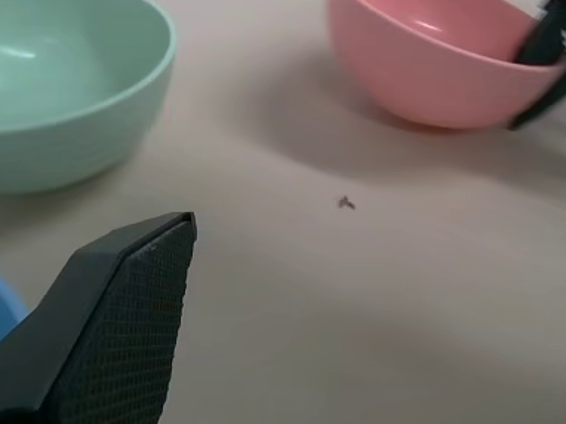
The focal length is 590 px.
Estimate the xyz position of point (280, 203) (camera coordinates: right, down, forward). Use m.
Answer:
(0.000, -0.004, 0.265)

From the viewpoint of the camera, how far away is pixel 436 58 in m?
0.258

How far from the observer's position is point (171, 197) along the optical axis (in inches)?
10.45

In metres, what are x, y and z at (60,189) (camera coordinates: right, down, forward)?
(-0.098, -0.011, 0.268)

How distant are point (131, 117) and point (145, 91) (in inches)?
0.53

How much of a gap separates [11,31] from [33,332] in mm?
289

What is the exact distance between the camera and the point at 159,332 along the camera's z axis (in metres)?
0.086

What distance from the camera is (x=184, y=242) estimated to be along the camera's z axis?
10.0 centimetres

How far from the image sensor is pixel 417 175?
28.1 cm

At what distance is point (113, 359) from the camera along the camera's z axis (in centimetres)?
7.1

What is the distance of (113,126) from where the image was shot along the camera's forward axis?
237 millimetres

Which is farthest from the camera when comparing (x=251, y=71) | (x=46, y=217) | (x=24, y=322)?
(x=251, y=71)

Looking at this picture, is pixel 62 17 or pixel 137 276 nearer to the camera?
pixel 137 276

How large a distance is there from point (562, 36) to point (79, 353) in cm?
28.9

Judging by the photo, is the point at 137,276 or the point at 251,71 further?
the point at 251,71

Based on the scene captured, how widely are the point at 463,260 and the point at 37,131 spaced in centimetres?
17.4

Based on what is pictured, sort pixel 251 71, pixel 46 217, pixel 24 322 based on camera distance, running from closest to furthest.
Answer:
pixel 24 322, pixel 46 217, pixel 251 71

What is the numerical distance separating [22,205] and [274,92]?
14.1cm

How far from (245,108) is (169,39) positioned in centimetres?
6.9

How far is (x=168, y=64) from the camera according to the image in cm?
24.4

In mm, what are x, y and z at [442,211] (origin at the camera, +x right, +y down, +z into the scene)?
(73, 0, 264)

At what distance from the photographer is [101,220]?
0.836 feet
